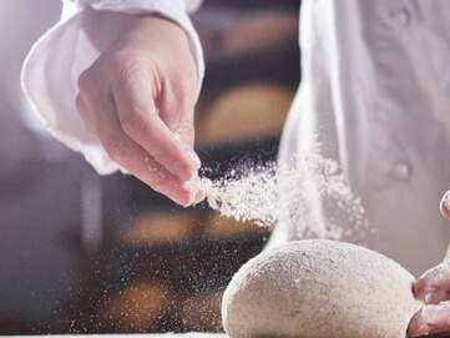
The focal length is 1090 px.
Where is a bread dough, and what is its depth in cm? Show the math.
Location: (319, 294)
Opposite edges: (225, 297), (411, 294)
Apparent size = √((411 - 225)² + (297 - 294)²) = 186 px
True size ≈ 16.0 cm
Depth = focal length · true size / apparent size = 1090 · 16.0 / 186 = 93.8 cm
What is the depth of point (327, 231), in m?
1.199
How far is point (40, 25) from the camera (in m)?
1.076
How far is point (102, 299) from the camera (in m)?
0.987
